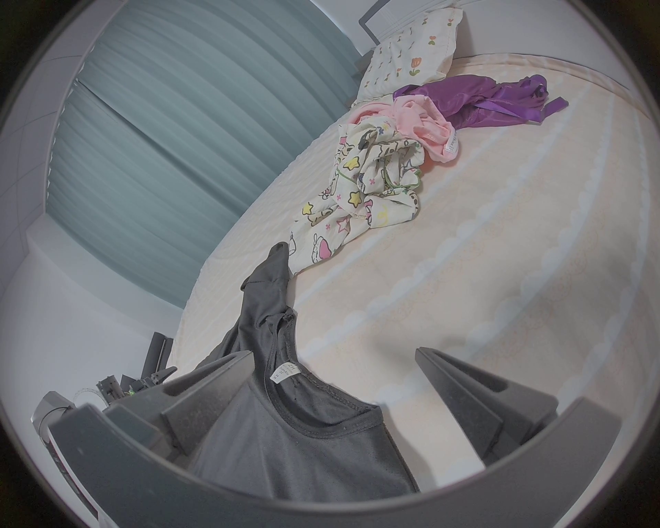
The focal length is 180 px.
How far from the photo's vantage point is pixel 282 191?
70.0 centimetres

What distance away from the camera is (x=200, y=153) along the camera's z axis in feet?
3.459

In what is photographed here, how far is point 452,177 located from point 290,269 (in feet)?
0.876

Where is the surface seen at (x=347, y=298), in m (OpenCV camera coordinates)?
(0.020, 0.039, 0.199)

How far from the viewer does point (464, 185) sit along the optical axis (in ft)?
0.549

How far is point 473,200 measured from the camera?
0.152 m

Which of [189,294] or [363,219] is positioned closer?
[363,219]

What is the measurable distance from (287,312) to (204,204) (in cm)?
161.1

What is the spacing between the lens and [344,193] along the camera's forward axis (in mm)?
232

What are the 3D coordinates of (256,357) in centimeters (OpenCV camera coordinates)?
(-10.7, 13.7, 23.4)

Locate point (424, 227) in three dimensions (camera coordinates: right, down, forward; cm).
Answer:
(10.4, -4.1, 18.0)

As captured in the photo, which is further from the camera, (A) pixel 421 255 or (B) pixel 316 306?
(B) pixel 316 306

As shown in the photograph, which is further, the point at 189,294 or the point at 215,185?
the point at 189,294

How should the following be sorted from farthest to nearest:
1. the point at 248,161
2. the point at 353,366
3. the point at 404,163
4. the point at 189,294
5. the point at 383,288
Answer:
1. the point at 189,294
2. the point at 248,161
3. the point at 404,163
4. the point at 383,288
5. the point at 353,366

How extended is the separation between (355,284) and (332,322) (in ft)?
0.163

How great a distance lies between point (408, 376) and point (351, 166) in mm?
242

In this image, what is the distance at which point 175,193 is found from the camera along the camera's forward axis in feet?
3.871

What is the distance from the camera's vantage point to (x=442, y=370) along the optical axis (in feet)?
0.209

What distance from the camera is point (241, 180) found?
128.9 cm

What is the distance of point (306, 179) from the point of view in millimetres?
559

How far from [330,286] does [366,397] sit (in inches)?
5.24

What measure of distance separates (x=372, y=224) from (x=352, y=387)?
185 mm

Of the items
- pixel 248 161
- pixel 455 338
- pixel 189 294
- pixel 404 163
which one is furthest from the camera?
pixel 189 294
